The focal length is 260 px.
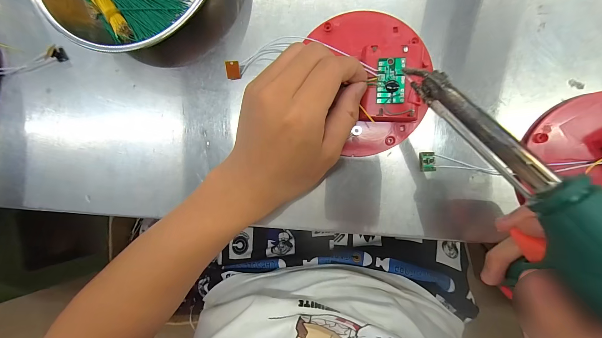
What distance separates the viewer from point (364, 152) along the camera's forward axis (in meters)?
0.228

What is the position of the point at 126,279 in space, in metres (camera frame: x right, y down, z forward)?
(-0.163, 0.103, 0.239)

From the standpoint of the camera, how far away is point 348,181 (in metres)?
0.492

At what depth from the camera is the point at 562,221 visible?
4.68 inches

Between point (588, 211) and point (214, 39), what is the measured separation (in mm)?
334

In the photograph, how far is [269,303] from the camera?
0.940 feet

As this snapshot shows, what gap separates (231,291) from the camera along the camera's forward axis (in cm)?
34.7

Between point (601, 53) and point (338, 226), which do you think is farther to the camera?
point (338, 226)

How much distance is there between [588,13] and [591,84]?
5.6 cm

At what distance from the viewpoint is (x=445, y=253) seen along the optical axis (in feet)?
1.187

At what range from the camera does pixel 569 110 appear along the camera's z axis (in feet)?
0.668

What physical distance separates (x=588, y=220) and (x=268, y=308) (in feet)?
0.886

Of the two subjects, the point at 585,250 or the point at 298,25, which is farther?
the point at 298,25

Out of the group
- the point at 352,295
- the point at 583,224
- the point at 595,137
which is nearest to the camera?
the point at 583,224

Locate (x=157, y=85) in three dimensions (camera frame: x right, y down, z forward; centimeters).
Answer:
(-14.4, -8.4, 25.9)

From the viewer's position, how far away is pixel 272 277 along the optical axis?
34.1cm

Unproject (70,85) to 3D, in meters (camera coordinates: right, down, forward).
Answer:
(-0.252, -0.091, 0.281)

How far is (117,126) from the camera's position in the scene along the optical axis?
0.866ft

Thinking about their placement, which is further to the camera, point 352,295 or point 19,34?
point 19,34

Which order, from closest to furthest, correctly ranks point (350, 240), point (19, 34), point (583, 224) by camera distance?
point (583, 224), point (350, 240), point (19, 34)

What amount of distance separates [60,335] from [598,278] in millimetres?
374

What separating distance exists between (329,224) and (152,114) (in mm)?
351

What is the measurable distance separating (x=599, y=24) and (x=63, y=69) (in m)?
0.499
